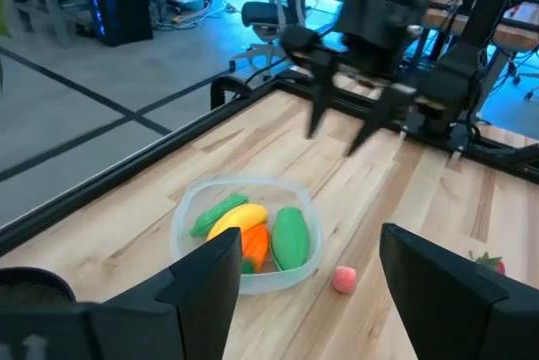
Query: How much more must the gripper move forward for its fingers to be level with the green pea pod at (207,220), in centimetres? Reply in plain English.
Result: To be level with the green pea pod at (207,220), the gripper must still advance 26.6cm.
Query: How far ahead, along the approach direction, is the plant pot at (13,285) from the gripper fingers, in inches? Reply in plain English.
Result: Measured along the approach axis, the fingertips are short of the plant pot at (13,285) by 4.6in.
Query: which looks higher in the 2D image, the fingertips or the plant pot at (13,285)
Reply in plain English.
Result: The fingertips are higher in the 2D image.
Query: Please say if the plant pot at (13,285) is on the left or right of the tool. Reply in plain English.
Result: Relative to the gripper, the plant pot at (13,285) is on the left.
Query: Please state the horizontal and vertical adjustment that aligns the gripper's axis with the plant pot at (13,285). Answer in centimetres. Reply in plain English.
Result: Aligning the claw with the plant pot at (13,285) in the end effector's frame takes 22.6cm to the left and 11.0cm down.
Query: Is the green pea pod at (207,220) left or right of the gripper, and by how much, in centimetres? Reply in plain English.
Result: The lateral move that lines the hand up with the green pea pod at (207,220) is 10.1cm to the left.
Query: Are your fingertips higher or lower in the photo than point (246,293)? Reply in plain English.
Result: The fingertips are higher in the photo.
